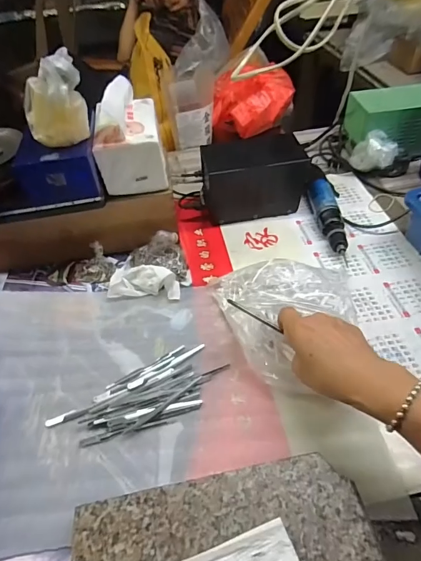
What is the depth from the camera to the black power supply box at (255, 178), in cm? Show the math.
Opposite edges: (202, 176), (308, 176)
Physical size across the line of sight ~ 17.8 cm
Apparent size = 308 - 202 = 106 px
Focal length ~ 380 px
Distance = focal length * physical size / apparent size = 380 * 17.8 / 106 = 63.8 cm
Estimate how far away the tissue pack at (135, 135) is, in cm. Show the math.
Opposite edges: (115, 77), (141, 194)
Physical size across the line of sight ~ 17.2 cm
Apparent size = sqrt((141 - 115)**2 + (194 - 77)**2) = 120 px
Distance = focal length * physical size / apparent size = 380 * 17.2 / 120 = 54.5 cm
